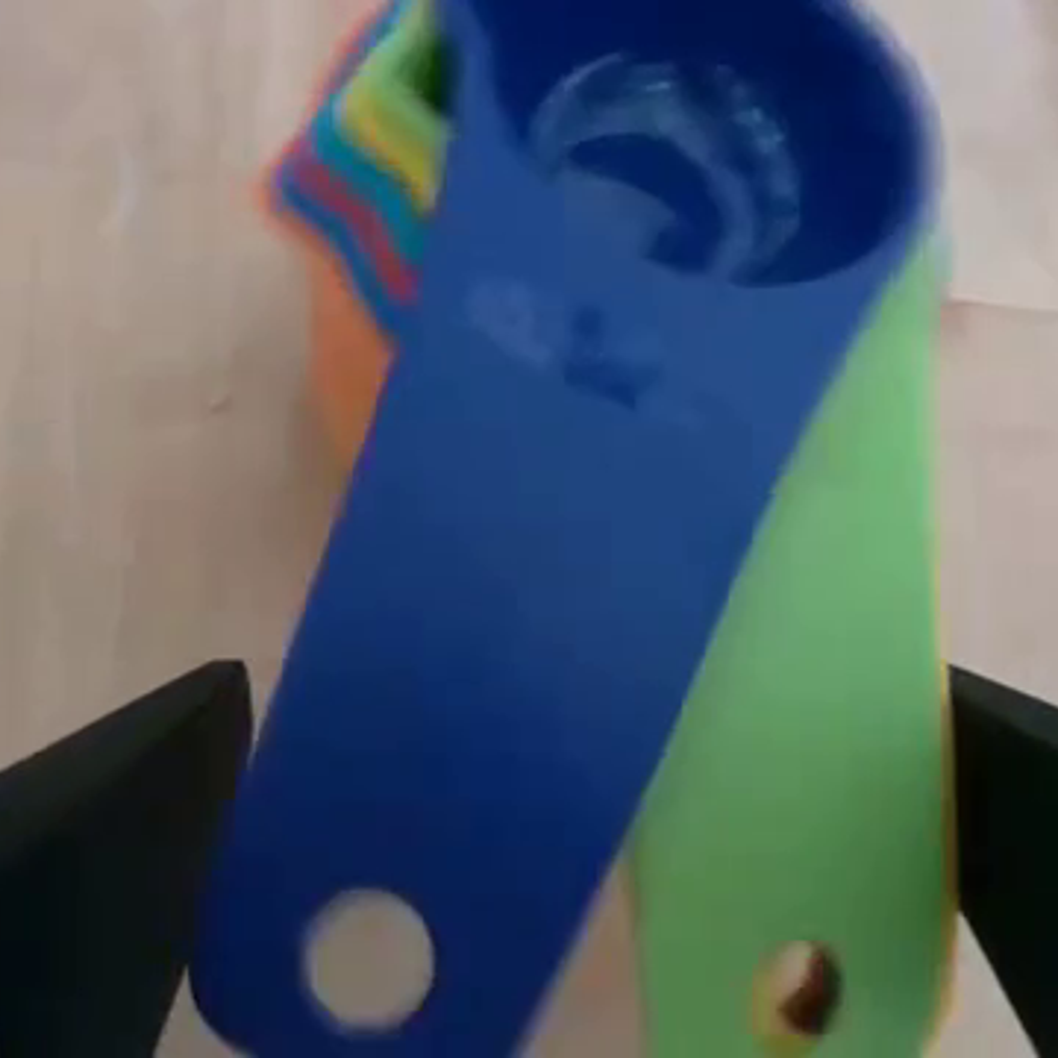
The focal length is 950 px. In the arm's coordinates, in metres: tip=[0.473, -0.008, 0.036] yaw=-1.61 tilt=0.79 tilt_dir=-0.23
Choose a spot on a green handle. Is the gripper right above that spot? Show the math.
Green handle: pixel (821, 733)
Where the gripper would land: (565, 697)
Gap right in the image ≈ 0.016 m
Gap up in the image ≈ -0.008 m
Image right, in the arm's axes = (cos(yaw), sin(yaw)) = (cos(-1.61), sin(-1.61)) = (-0.039, -0.999)
Image up, in the arm's axes = (-sin(yaw), cos(yaw)) = (0.999, -0.039)
Move = gap right × image right + gap up × image up = 0.016 × (-0.039, -0.999) + (-0.008) × (0.999, -0.039) = (-0.009, -0.016) m
Goal = tip + move = (0.473, -0.008) + (-0.009, -0.016) = (0.464, -0.024) m
Length of the move = √((-0.009)² + (-0.016)²) = 0.018 m
Lined up (within 0.02 m)? 0.018 < 0.02, so yes
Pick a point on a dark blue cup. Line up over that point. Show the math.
Dark blue cup: pixel (709, 177)
Where the gripper would land: (565, 697)
Gap right in the image ≈ 0.006 m
Gap up in the image ≈ 0.045 m
Image right, in the arm's axes = (cos(yaw), sin(yaw)) = (cos(-1.61), sin(-1.61)) = (-0.039, -0.999)
Image up, in the arm's axes = (-sin(yaw), cos(yaw)) = (0.999, -0.039)
Move = gap right × image right + gap up × image up = 0.006 × (-0.039, -0.999) + 0.045 × (0.999, -0.039) = (0.045, -0.008) m
Goal = tip + move = (0.473, -0.008) + (0.045, -0.008) = (0.518, -0.016) m
Length of the move = √(0.045² + (-0.008)²) = 0.046 m
Lined up to begin with (within 0.02 m)? 0.046 ≥ 0.02, so no
